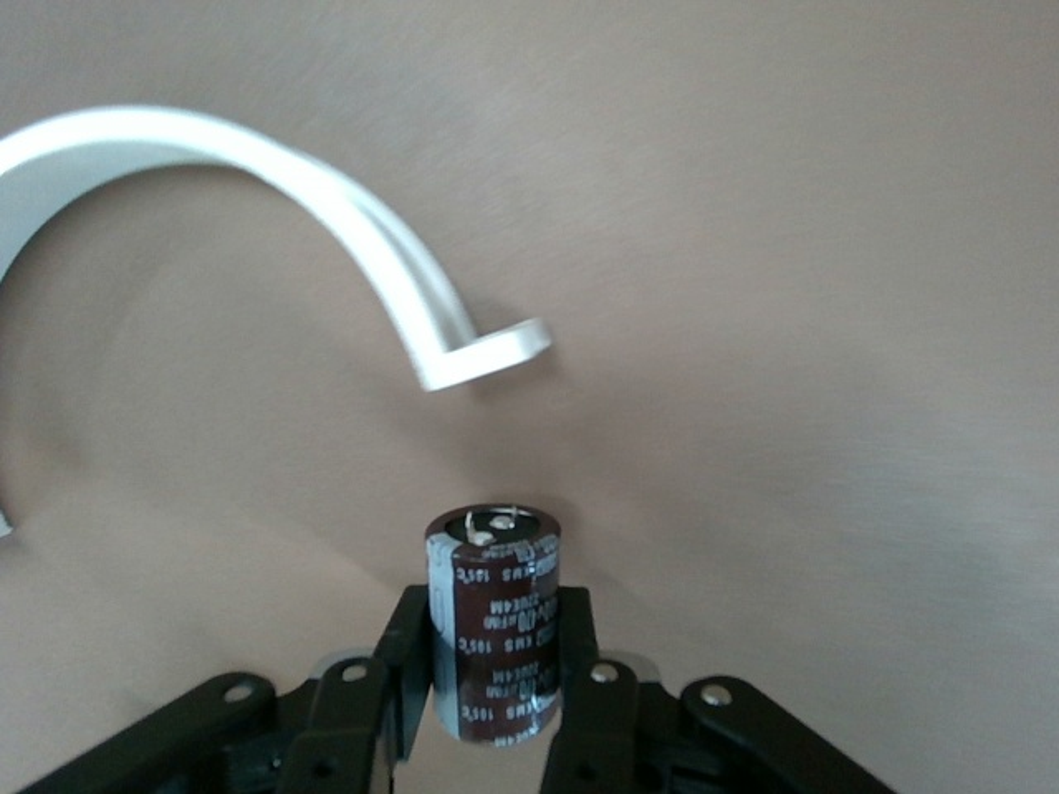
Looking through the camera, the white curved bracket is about 14.6 centimeters away.
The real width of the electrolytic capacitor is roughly 2.7 centimeters.
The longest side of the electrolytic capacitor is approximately 5.3 centimeters.
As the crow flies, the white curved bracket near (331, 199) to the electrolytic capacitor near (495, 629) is 10.2 centimeters.
